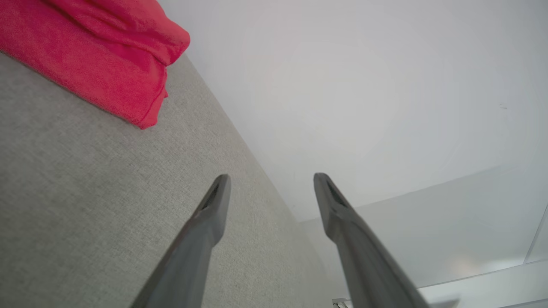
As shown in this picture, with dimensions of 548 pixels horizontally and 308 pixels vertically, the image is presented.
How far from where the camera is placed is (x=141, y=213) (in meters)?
0.176

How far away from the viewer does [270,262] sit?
34.0cm

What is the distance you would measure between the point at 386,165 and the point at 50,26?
809 mm

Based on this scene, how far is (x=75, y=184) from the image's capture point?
141 millimetres

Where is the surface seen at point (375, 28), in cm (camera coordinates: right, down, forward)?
(23.4, -27.5, 47.4)

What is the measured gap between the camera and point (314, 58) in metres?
0.517

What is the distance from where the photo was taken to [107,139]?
6.78 inches

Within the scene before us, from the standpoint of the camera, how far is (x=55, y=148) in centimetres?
13.7

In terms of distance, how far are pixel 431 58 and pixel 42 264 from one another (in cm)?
73.1

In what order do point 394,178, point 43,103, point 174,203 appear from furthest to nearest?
point 394,178 > point 174,203 > point 43,103

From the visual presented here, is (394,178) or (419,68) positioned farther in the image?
(394,178)

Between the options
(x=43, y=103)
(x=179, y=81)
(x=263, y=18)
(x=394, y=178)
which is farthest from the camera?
(x=394, y=178)

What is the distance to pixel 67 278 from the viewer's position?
4.78 inches

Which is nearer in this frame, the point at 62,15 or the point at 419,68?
the point at 62,15

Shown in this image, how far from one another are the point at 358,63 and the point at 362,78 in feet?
0.138

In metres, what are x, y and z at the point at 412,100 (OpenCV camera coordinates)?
(0.392, -0.135, 0.584)

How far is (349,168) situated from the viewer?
720 mm

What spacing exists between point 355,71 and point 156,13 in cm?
46.9

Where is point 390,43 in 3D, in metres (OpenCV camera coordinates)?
(0.281, -0.250, 0.496)

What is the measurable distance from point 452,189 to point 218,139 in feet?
3.262

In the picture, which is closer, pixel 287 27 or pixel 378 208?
pixel 287 27

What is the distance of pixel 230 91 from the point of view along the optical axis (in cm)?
56.6

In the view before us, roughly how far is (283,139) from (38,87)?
0.548 m
